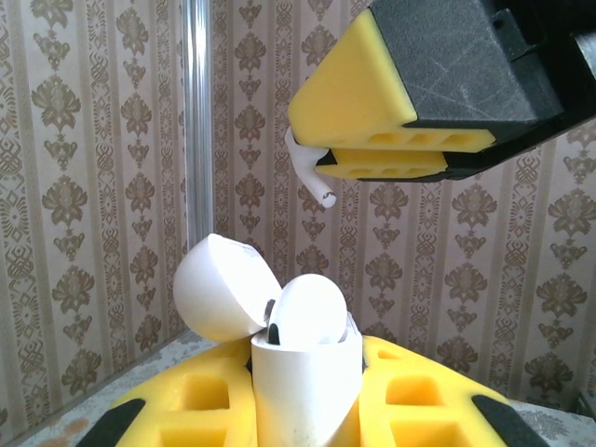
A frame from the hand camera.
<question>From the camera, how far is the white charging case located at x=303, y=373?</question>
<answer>6.0 centimeters</answer>
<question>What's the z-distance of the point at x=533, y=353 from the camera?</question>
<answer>60.1 centimeters</answer>
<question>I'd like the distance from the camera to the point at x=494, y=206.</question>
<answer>58.8 centimeters</answer>
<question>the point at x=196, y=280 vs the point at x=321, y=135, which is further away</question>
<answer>The point at x=321, y=135</answer>
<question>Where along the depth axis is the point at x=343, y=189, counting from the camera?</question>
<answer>67.8 centimeters</answer>
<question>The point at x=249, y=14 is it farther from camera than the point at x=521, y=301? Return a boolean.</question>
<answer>True</answer>
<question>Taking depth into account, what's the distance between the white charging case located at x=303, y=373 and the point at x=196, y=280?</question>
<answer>2.4 centimeters</answer>
